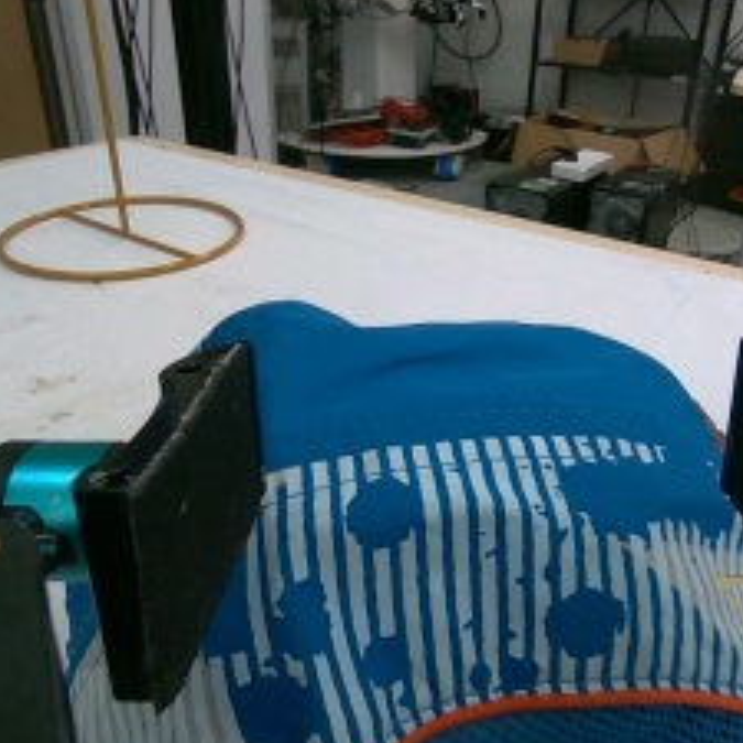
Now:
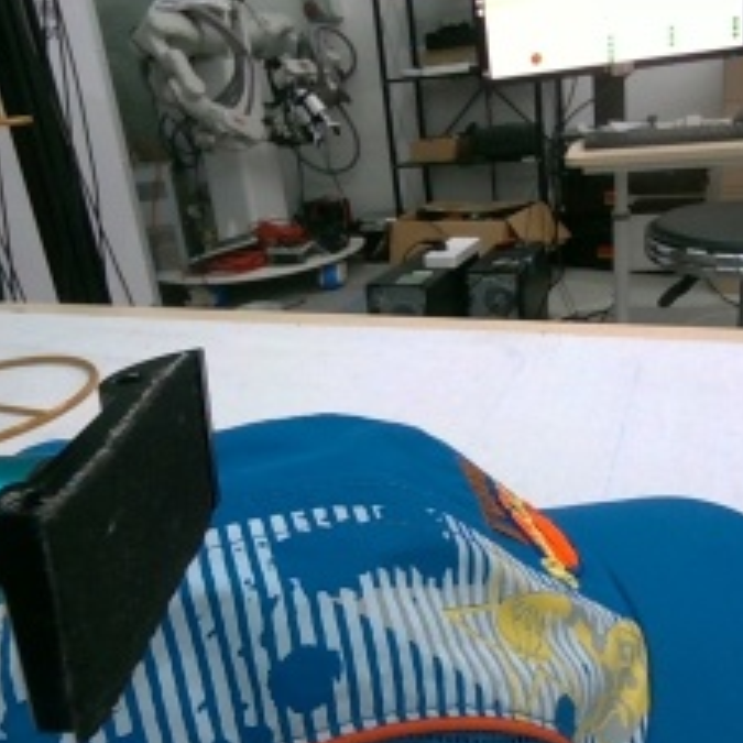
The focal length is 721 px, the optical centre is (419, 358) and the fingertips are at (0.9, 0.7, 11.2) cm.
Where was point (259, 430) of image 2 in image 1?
[502, 332]
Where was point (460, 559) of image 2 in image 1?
[734, 522]
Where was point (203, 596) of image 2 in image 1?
[490, 511]
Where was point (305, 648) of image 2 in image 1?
[590, 591]
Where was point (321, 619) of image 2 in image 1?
[610, 563]
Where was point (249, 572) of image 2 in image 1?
[537, 496]
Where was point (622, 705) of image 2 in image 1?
out of view
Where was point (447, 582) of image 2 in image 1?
[719, 545]
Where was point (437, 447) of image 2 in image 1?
[679, 388]
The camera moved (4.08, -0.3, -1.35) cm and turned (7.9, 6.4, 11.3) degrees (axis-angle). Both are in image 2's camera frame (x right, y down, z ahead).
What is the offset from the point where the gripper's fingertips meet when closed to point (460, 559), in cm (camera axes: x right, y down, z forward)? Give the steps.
Match in image 1: (734, 522)
Lens distortion: small
With the camera's turn undone = (734, 522) rotated by (-7.9, -6.4, -11.3) degrees = (687, 562)
Shift in x = 687 - 460 = 227 px
Pixels from centre = 687 - 419 = 268 px
Depth = (focal length * move right - pixels from centre * move ahead) / shift = (721 * 4.08 - 268 * (-1.35)) / 227 = (2941.68 - (-361.8)) / 227 = 3303.48 / 227 = 14.6 cm
Right of the camera = (x - centre x) * depth / focal length = (460 - 419) * 14.6 / 721 = 0.8 cm
Down from the camera = (y - centre y) * depth / focal length = (559 - 358) * 14.6 / 721 = 4.1 cm
From the fingertips = (right, down, depth) - fingertips = (0.8, 4.1, 14.6) - (0.9, 0.7, 11.2) = (-0.1, 3.4, 3.4) cm
Is that point where the fingertips would close? no
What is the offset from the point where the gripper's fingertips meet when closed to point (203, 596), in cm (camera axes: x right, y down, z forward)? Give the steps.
Match in image 1: (490, 511)
Lens distortion: small
With the camera's turn undone = (490, 511) rotated by (-7.9, -6.4, -11.3) degrees = (450, 607)
Shift in x = 450 - 203 = 247 px
Pixels from centre = 450 - 419 = 31 px
Depth = (focal length * move right - pixels from centre * move ahead) / shift = (721 * 4.08 - 31 * (-1.35)) / 247 = (2941.68 - (-41.85)) / 247 = 2983.53 / 247 = 12.1 cm
Right of the camera = (x - centre x) * depth / focal length = (203 - 419) * 12.1 / 721 = -3.6 cm
Down from the camera = (y - centre y) * depth / focal length = (596 - 358) * 12.1 / 721 = 4.0 cm
From the fingertips = (right, down, depth) - fingertips = (-3.6, 4.0, 12.1) - (0.9, 0.7, 11.2) = (-4.5, 3.3, 0.9) cm
Is that point where the fingertips would close? no
